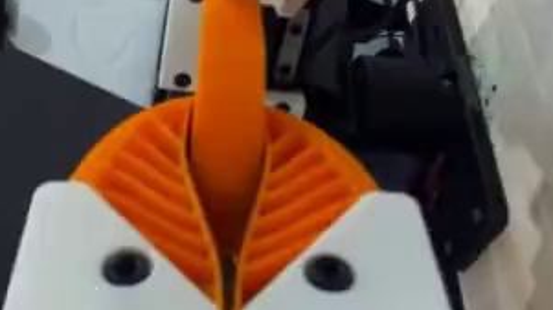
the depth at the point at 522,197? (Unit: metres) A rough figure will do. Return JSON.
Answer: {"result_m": 0.38}
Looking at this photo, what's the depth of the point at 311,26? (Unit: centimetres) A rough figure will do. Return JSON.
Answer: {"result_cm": 31}
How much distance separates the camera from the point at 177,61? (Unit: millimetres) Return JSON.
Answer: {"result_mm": 281}
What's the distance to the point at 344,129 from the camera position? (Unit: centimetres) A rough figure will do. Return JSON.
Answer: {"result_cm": 43}
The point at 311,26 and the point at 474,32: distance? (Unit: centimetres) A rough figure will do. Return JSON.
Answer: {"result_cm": 18}
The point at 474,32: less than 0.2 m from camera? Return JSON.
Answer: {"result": false}
